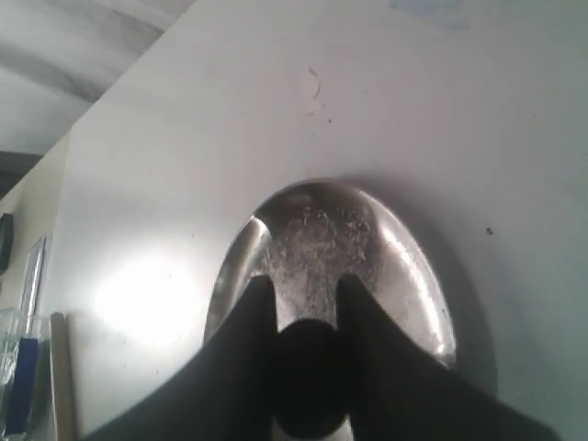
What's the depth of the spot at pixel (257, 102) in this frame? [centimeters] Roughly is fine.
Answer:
around 44 cm
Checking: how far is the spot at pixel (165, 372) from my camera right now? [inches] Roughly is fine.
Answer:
around 18 in
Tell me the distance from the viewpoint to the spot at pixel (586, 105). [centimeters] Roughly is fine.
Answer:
around 22 cm
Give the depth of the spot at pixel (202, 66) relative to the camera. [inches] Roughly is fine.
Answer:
around 22 in
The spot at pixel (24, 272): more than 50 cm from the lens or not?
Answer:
yes
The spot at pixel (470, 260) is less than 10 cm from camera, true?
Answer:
no
